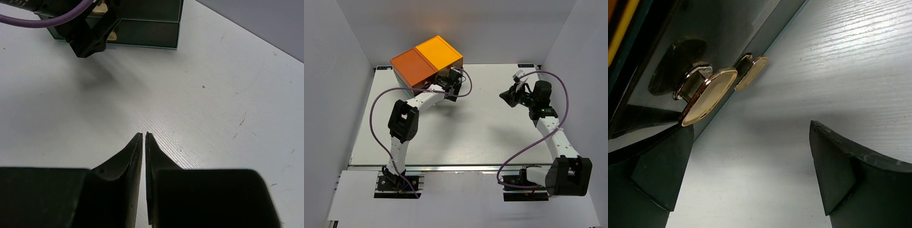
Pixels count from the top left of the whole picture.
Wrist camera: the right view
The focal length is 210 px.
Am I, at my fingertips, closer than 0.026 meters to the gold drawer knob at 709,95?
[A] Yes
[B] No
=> B
